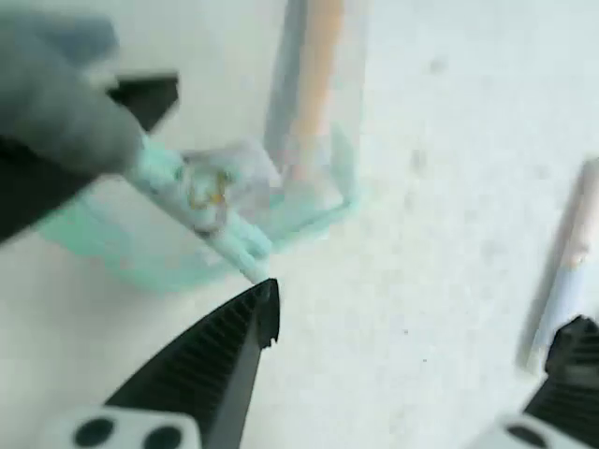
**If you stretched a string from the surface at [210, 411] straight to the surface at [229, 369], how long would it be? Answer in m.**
distance from the surface at [210, 411] to the surface at [229, 369] is roughly 0.013 metres

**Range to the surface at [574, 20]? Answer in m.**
Looking through the camera, the surface at [574, 20] is about 0.291 metres away.

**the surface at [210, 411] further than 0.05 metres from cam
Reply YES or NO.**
YES

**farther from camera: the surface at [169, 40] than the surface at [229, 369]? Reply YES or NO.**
YES

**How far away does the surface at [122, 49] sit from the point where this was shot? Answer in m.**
The picture puts the surface at [122, 49] at a depth of 0.281 metres.

